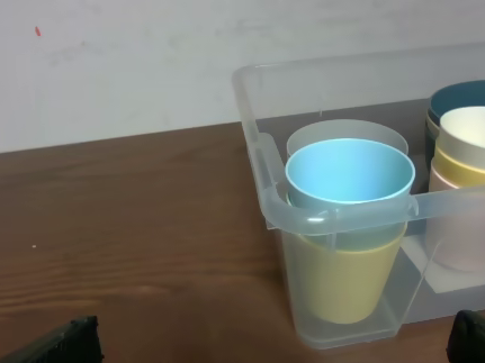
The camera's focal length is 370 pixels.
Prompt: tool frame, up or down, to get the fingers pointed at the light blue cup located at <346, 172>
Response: In the tool frame, pointing straight at the light blue cup located at <346, 172> requires the gripper to move down.

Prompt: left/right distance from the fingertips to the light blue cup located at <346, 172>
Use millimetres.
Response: For the light blue cup located at <346, 172>: 56 mm to the right.

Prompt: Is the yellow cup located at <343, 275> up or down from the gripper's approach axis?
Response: In the gripper's own frame, the vertical direction toward the yellow cup located at <343, 275> is down.

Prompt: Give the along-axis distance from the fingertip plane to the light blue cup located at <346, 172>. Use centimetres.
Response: That'd be 16.9 cm.

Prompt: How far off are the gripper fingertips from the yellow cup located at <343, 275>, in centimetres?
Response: About 13.2 cm from the yellow cup located at <343, 275>.

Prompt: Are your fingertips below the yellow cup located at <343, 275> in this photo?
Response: Yes.

